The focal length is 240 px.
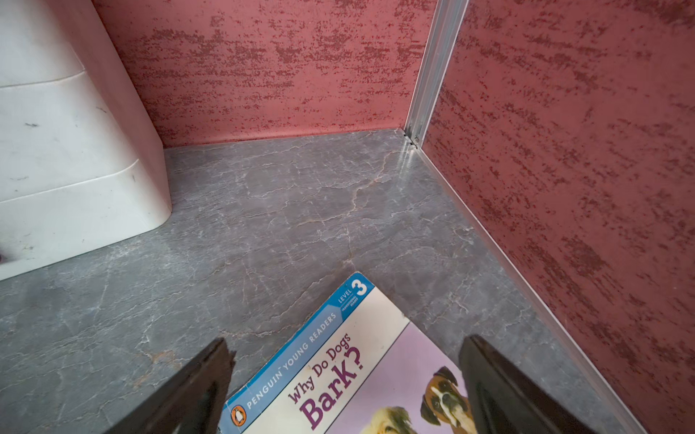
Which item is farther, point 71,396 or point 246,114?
point 246,114

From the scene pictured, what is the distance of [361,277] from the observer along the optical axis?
0.23m

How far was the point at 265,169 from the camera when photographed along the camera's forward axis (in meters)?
0.37

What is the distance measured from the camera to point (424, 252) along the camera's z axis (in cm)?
29.0

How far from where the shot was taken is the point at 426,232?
311mm

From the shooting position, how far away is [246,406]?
181mm

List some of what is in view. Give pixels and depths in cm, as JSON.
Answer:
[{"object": "dog-picture book", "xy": [357, 375], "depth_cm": 19.2}, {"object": "white foam drawer box", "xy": [57, 150], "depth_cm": 19.5}]

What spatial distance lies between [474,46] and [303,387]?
0.46 metres

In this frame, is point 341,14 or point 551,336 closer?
point 551,336

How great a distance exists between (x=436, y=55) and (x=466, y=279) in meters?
0.35

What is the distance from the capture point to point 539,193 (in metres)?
0.30

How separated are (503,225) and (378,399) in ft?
0.96

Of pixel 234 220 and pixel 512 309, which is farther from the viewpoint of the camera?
pixel 234 220

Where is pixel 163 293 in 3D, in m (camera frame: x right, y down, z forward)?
(-0.174, 0.073, 0.236)

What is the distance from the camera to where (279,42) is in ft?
1.17

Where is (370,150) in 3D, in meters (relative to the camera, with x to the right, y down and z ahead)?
(0.047, -0.099, 0.417)

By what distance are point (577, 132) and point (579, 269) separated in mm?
139

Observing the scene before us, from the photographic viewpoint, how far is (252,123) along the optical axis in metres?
0.43
